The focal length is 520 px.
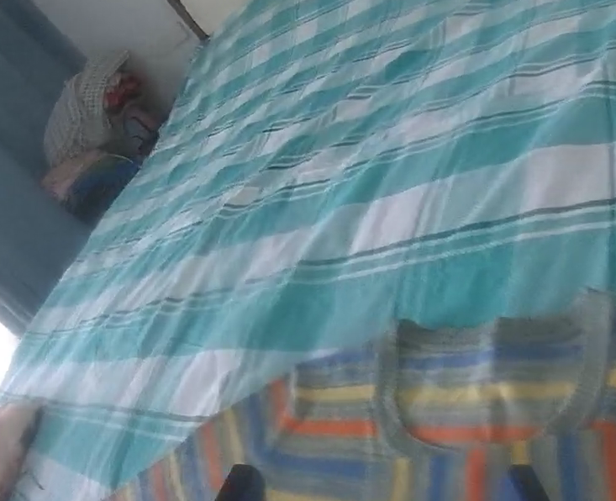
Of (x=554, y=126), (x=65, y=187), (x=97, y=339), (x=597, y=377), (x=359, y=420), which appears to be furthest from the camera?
(x=65, y=187)

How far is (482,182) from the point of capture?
419mm

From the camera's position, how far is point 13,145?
2.078 metres

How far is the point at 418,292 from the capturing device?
385 millimetres

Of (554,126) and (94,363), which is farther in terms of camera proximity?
(94,363)

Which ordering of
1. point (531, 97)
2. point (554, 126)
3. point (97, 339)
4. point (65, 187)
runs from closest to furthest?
point (554, 126)
point (531, 97)
point (97, 339)
point (65, 187)

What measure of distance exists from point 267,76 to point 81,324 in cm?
77.6

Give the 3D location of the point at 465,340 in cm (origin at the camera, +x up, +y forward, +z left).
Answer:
(-5.7, 32.3, -10.2)

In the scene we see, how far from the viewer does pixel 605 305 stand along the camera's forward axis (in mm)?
251

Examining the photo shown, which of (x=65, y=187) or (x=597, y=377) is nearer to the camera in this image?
(x=597, y=377)

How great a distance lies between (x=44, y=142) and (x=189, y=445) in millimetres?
2172

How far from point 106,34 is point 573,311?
2481 mm

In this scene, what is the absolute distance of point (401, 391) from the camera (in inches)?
13.12

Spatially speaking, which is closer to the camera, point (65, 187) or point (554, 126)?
point (554, 126)

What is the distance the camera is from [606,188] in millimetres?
326

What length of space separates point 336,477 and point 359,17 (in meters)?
1.115

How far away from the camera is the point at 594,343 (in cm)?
25.0

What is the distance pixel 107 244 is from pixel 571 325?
119.4 cm

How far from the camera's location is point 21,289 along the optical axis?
1.859 m

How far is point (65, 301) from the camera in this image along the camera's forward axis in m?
1.174

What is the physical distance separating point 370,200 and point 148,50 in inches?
80.09

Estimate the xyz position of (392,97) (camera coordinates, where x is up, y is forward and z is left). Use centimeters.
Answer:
(23.4, 75.1, -12.0)

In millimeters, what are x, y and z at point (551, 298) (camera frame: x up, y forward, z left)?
(-27, 296, -151)
